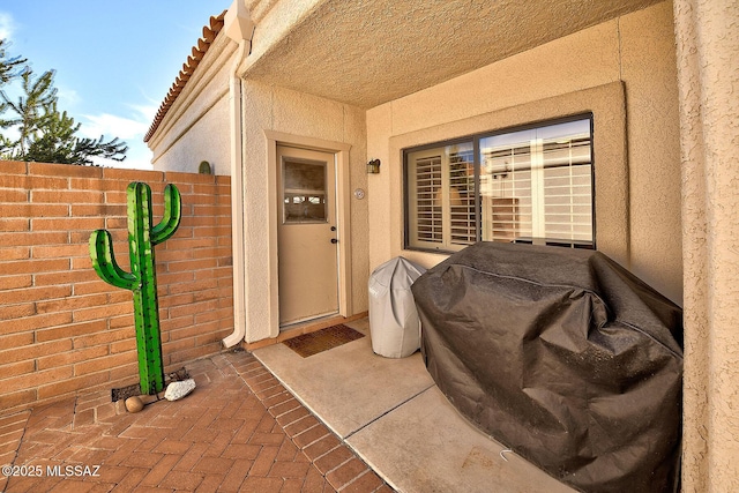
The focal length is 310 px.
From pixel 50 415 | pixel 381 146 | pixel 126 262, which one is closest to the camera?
pixel 50 415

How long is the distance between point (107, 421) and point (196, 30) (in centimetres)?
480

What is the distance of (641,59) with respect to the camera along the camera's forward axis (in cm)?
279

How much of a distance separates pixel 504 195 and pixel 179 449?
13.4 feet

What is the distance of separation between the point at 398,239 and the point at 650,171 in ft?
9.94

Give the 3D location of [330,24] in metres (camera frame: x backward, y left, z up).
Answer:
(-2.86, 0.36, 2.07)

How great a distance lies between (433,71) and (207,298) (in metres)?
4.03

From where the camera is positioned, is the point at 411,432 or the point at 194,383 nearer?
the point at 411,432

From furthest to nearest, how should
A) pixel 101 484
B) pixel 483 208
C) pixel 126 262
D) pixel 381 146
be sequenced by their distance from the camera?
1. pixel 381 146
2. pixel 483 208
3. pixel 126 262
4. pixel 101 484

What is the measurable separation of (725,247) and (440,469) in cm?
200

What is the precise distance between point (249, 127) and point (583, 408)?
14.2 ft

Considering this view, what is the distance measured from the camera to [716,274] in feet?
3.79

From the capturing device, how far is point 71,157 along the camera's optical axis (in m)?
11.9

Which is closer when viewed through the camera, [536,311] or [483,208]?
[536,311]

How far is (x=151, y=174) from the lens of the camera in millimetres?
3439

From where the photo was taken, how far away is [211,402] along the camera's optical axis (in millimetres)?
2920

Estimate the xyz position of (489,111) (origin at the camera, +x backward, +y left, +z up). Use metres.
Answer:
(-3.78, -1.47, 1.66)

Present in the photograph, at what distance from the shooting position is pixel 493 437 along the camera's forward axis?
238 cm

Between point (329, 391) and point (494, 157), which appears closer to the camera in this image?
point (329, 391)

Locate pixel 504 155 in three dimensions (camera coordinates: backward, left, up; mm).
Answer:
(-3789, -1662, 1127)

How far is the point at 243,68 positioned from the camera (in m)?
3.71

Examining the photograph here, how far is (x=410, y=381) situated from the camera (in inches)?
127

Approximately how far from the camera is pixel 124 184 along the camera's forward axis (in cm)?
325
